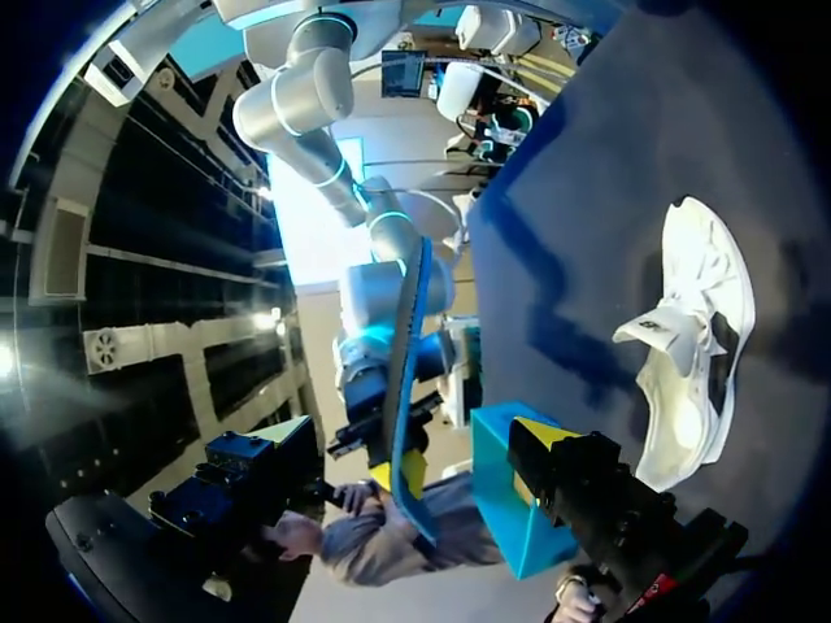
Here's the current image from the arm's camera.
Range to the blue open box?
around 27.7 in
